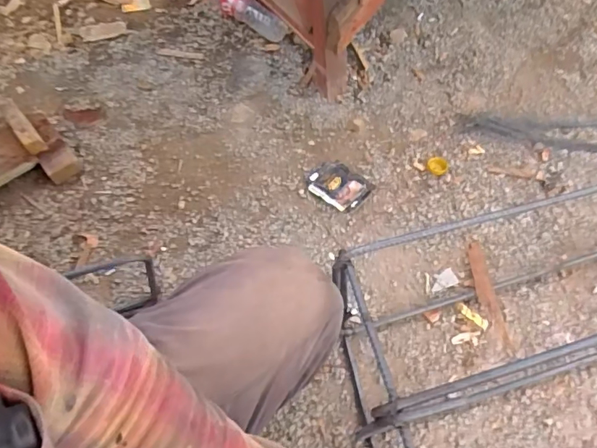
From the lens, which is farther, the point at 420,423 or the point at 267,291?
the point at 420,423

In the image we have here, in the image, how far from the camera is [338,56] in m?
0.872

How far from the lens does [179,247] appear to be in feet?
2.857

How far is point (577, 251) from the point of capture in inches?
32.41

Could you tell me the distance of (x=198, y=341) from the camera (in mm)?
508

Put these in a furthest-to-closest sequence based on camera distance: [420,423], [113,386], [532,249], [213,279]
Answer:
[532,249], [420,423], [213,279], [113,386]

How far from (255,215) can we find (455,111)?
47.3 centimetres

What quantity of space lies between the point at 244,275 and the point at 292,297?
6.3 centimetres

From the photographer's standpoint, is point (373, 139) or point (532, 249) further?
point (373, 139)

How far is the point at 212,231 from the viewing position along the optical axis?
0.885 meters

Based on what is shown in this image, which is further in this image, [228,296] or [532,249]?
[532,249]

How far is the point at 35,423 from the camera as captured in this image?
0.250 meters

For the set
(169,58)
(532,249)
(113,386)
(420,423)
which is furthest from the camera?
(169,58)

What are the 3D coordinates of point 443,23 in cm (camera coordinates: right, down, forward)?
(34.2, -47.4, 108.4)

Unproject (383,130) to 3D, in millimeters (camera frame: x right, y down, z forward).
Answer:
(176, -192, 967)

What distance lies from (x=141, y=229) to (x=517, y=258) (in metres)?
0.665

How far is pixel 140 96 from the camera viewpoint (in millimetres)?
1013

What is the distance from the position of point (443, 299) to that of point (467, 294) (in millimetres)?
40

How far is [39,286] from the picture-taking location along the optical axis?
0.311m

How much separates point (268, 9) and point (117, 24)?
35.5 centimetres

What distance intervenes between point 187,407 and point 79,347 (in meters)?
0.084

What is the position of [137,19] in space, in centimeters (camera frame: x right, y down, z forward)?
(-37.2, -47.7, 112.1)

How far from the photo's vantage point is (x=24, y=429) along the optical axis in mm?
246
